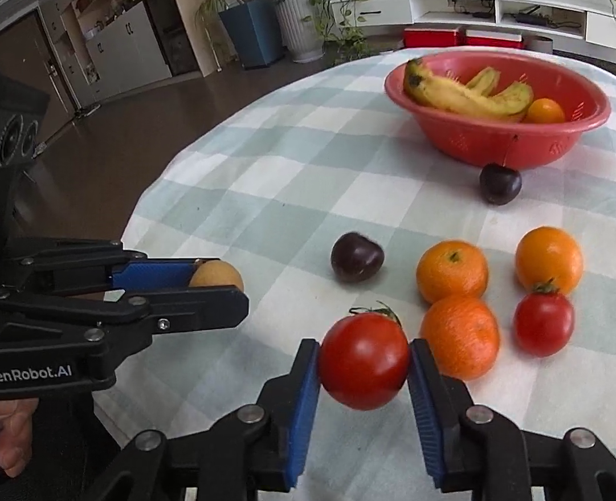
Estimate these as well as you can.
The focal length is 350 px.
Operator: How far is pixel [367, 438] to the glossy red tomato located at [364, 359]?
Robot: 6.8 cm.
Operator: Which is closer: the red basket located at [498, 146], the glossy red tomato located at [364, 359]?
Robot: The glossy red tomato.
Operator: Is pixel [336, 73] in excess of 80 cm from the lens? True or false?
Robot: False.
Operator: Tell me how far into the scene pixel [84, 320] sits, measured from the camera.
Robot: 10.2 cm.
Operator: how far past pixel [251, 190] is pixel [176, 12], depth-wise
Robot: 210.7 cm.
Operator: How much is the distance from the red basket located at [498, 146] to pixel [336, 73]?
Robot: 33.6 cm.
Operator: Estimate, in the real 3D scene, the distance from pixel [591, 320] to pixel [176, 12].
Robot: 339.4 cm.
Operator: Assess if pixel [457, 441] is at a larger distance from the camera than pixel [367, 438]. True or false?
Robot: False.
